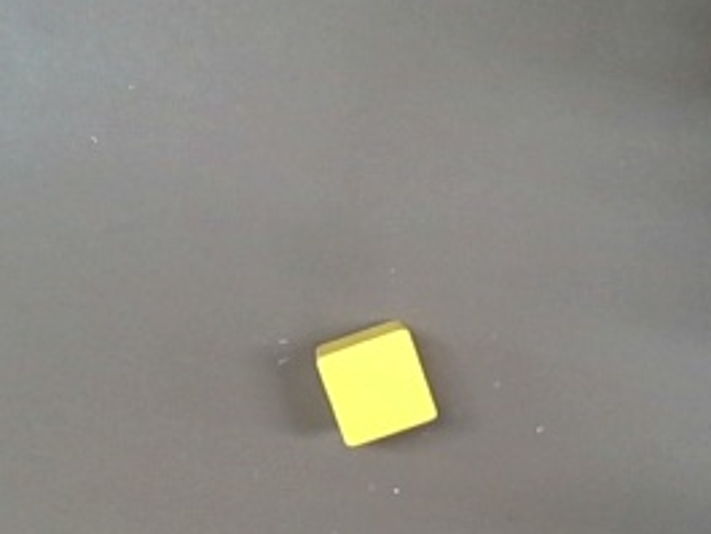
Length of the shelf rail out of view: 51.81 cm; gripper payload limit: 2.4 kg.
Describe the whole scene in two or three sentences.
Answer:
A single yellow block with rounded corners sits on a plain grey-brown surface. It is turned at a slight angle and lies in the lower part of the view. A few tiny pale specks are scattered on the surface around it.
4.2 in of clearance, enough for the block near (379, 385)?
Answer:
yes
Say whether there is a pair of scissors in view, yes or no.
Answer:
No, there are no scissors.
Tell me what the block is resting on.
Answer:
A plain grey-brown surface.
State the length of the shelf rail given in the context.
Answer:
The shelf rail is 51.81 cm long.
